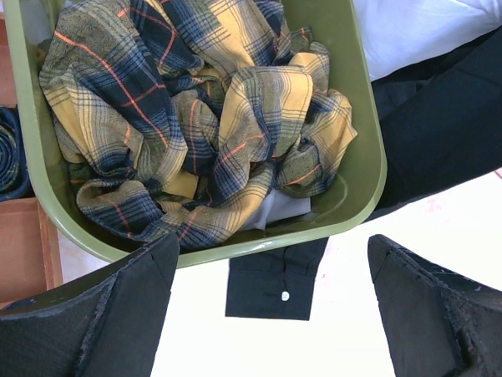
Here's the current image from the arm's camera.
The plaid shirt at (194, 106), left or right of the fingertips, and how much?
=> 63 mm to the left
how much left or right till im lined up with the container at (349, 201)
=> 73 mm to the right
How far must the end effector move forward until its tips are level with the container at (349, 201)?
=> 121 mm
If I'm looking through this camera, how far away is the plaid shirt at (194, 106)?
=> 257 mm
